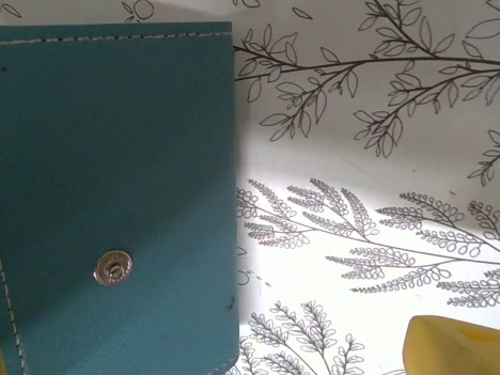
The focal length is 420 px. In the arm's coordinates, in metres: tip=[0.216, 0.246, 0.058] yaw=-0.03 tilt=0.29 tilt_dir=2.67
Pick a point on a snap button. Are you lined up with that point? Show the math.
Snap button: pixel (113, 267)
Going straight down, the gripper lands at: (239, 263)
Offset right in the picture ≈ -0.024 m
Offset up in the picture ≈ 0.013 m
Picture right, in the arm's axes = (cos(yaw), sin(yaw)) = (cos(-0.03), sin(-0.03)) = (1.000, -0.030)
Picture up, in the arm's axes = (-sin(yaw), cos(yaw)) = (0.030, 1.000)
Move = offset right × picture right + offset up × picture up = -0.024 × (1.000, -0.030) + 0.013 × (0.030, 1.000) = (-0.024, 0.014) m
Goal = tip + move = (0.216, 0.246) + (-0.024, 0.014) = (0.192, 0.260) m
Length of the move = √((-0.024)² + 0.014²) = 0.028 m
Lined up (within 0.02 m)? 0.028 ≥ 0.02, so no
